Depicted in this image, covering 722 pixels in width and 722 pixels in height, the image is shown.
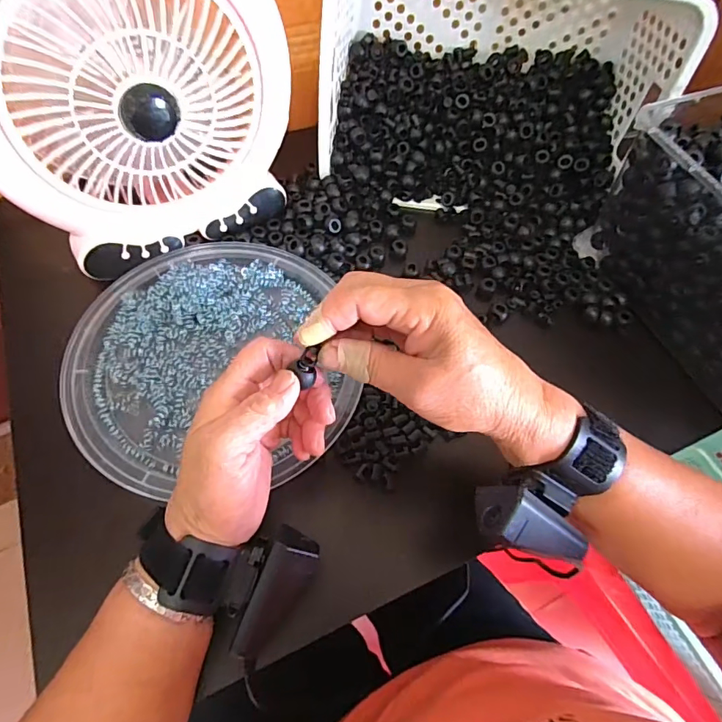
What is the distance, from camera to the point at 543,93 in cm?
47.0

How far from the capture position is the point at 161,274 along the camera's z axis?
40.9 centimetres

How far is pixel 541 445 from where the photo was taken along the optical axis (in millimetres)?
252

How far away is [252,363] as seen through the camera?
26.1 cm

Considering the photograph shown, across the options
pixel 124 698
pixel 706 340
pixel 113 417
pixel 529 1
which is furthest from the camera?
pixel 529 1

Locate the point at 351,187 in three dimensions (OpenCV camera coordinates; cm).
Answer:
(-1.1, -18.3, 47.5)

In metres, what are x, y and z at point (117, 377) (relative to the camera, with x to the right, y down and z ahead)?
(-0.197, 0.013, 0.365)

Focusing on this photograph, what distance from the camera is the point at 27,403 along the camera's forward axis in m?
0.343

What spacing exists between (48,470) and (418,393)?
0.281 metres

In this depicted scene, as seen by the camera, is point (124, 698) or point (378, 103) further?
point (378, 103)

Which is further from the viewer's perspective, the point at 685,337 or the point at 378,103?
the point at 378,103

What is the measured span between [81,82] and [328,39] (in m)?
0.202

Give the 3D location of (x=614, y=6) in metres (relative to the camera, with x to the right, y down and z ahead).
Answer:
(0.245, -0.343, 0.440)

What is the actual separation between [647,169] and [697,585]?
1.021 ft

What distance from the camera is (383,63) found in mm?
472

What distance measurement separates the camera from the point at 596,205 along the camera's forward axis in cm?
46.5

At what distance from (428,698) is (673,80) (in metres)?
0.530

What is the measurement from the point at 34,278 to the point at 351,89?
362mm

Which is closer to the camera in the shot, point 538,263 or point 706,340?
point 706,340

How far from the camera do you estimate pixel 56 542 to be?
1.057 ft

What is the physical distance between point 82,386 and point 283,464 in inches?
6.80

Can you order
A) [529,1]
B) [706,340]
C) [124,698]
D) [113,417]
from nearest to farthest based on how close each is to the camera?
[124,698] → [113,417] → [706,340] → [529,1]

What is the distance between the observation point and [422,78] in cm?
47.2
